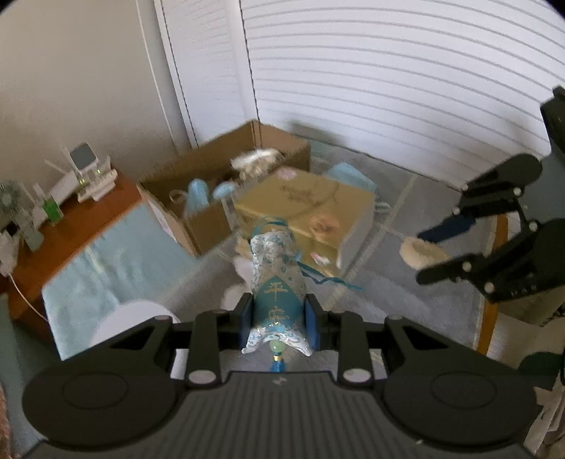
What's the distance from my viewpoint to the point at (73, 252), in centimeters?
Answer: 44.9 cm
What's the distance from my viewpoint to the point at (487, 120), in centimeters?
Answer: 26.2 cm
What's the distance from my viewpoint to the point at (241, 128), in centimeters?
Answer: 42.3 cm
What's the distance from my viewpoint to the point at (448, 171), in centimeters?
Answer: 36.3 cm
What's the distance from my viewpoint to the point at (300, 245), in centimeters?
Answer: 26.4 cm
